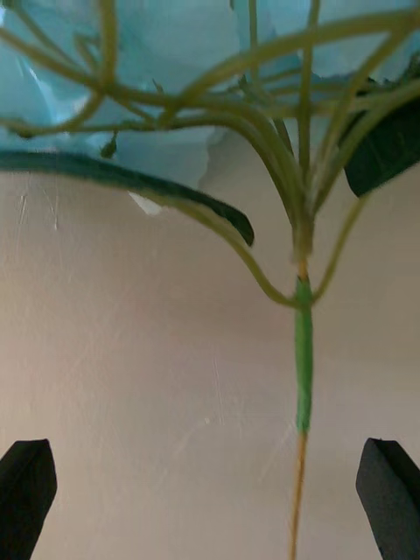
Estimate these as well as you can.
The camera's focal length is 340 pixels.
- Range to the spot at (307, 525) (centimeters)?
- 13.6 centimeters
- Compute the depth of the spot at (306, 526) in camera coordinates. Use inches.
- 5.4 inches
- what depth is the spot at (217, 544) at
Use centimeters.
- 13.9 centimeters
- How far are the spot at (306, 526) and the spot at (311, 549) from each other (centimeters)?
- 1.2 centimeters
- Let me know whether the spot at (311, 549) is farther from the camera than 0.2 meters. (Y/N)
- N
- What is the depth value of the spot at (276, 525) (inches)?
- 5.4 inches
